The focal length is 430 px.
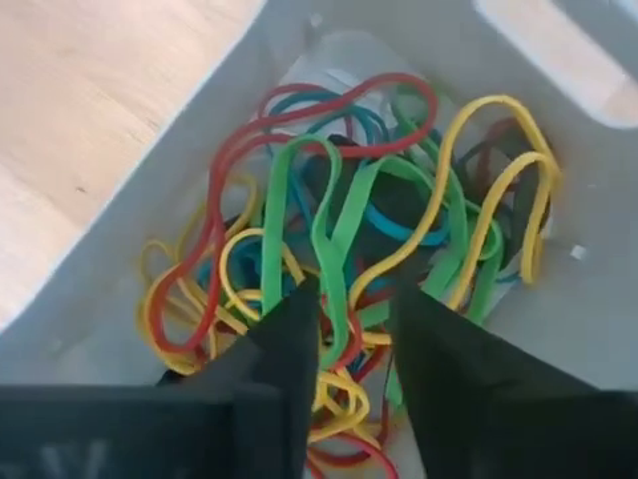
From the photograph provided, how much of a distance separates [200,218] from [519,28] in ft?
0.471

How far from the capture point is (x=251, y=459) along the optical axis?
4.2cm

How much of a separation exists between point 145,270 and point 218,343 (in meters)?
0.042

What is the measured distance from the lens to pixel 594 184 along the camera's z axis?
139 millimetres

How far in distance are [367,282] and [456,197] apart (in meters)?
0.037

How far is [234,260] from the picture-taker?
141 millimetres

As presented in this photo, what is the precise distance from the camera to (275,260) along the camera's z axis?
0.423 feet

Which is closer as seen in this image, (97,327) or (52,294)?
(52,294)

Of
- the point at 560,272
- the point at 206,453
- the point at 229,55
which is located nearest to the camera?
the point at 206,453

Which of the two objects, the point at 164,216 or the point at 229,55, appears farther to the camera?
the point at 164,216

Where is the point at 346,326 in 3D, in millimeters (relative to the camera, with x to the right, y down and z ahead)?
(7, 24, 120)

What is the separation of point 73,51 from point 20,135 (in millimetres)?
38

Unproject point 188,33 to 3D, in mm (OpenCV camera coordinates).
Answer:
(-50, -77, 161)

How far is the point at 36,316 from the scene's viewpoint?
0.115m

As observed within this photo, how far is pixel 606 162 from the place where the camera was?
0.130m

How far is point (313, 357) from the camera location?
88mm

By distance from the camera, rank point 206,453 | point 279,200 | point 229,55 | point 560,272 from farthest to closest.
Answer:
1. point 560,272
2. point 279,200
3. point 229,55
4. point 206,453

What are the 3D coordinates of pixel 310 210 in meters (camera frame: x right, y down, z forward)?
(-0.003, -0.010, 0.146)

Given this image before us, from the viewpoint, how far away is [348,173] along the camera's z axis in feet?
0.447

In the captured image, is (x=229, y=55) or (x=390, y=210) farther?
(x=390, y=210)

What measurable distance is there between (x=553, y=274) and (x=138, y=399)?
0.159 metres

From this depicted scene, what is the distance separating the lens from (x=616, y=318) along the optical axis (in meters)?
0.124
